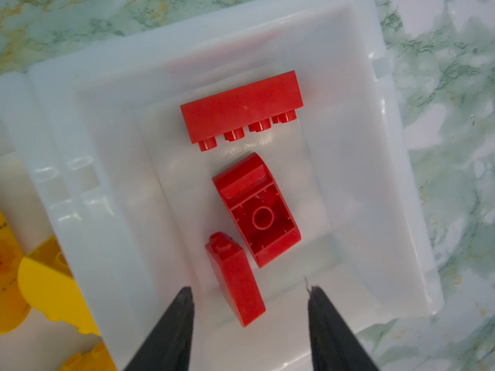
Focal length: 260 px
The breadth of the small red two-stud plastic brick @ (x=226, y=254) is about 2.0 cm.
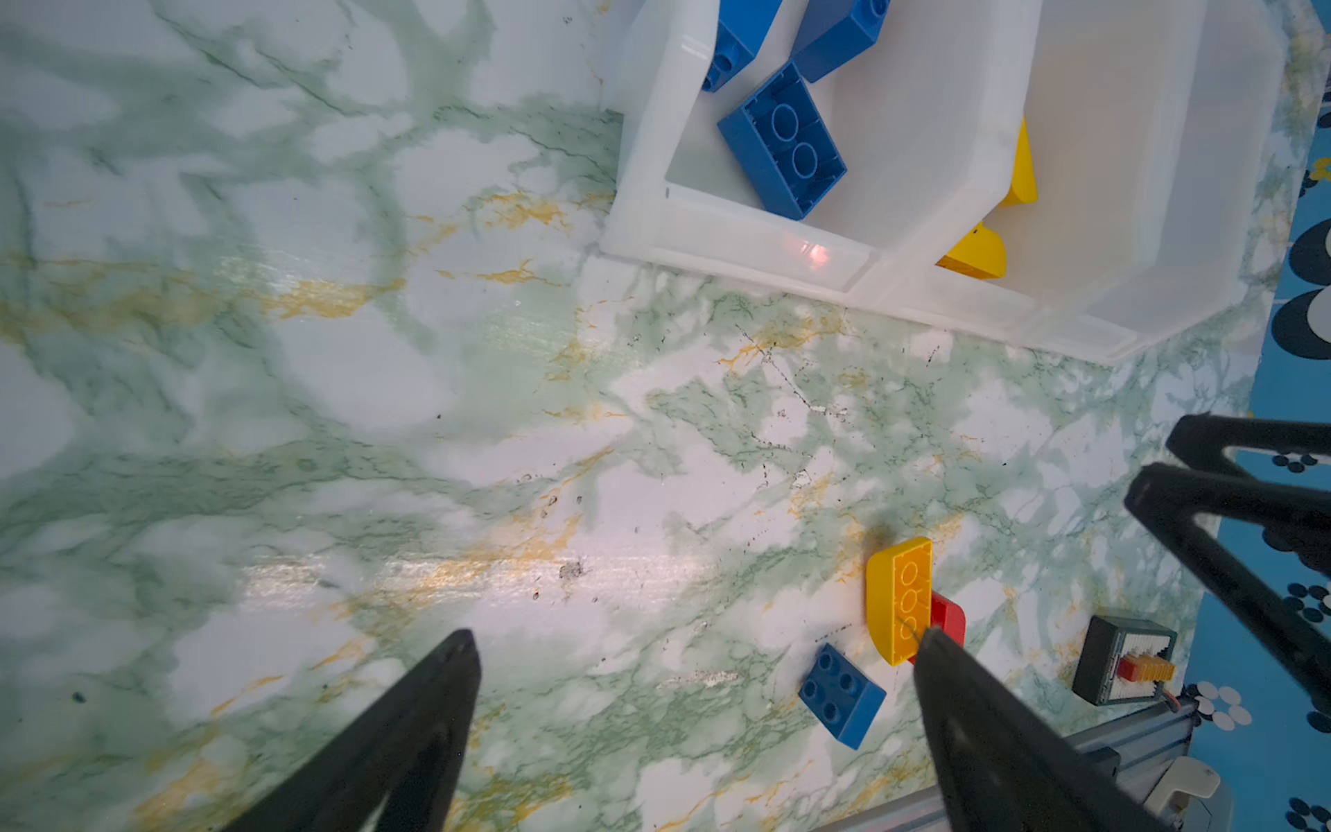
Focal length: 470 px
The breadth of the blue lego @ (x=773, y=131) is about 3.8 cm.
